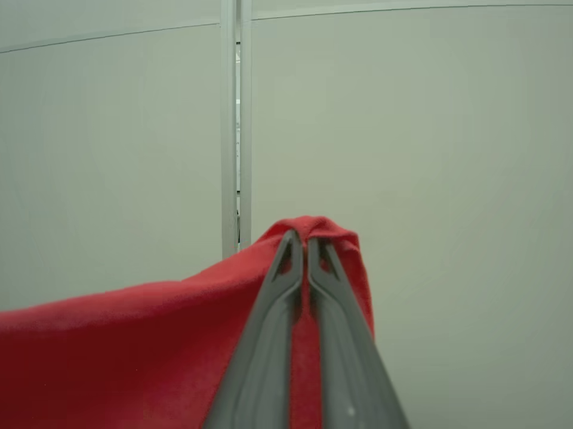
- distance camera point <208, 187>
[A] 52.0 cm
[B] 79.5 cm
- B
- At what distance from the camera does point <330, 156> appear?
[A] 152.3 cm
[B] 72.3 cm
- B
- Please report the distance between the lens and point <249, 133>.
[A] 168.6 cm
[B] 251.4 cm
[C] 113.1 cm
[D] 75.9 cm
- D
- How far from the camera would you say point <92, 59> is?
[A] 171.7 cm
[B] 354.0 cm
[C] 83.2 cm
- C
- Tell me the distance from the viewpoint to point <444, 238>.
[A] 136.2 cm
[B] 34.2 cm
[C] 68.3 cm
[D] 271.7 cm
- C
